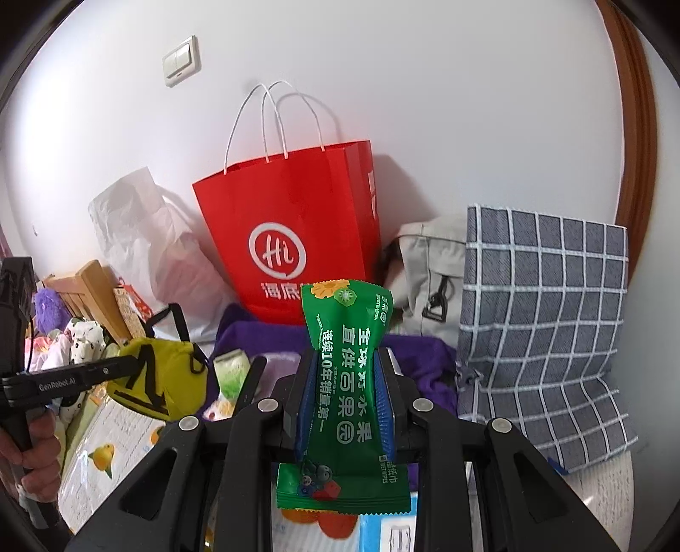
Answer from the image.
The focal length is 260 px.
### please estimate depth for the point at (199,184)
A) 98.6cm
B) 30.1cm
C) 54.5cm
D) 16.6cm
B) 30.1cm

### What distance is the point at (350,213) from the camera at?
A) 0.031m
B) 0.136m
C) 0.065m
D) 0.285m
D) 0.285m

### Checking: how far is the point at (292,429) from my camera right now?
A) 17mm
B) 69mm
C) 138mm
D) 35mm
B) 69mm

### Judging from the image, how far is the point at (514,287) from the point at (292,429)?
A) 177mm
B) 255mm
B) 255mm

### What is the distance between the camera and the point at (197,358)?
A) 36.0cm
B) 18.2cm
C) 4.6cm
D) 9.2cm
B) 18.2cm

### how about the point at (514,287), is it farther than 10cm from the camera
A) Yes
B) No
A) Yes

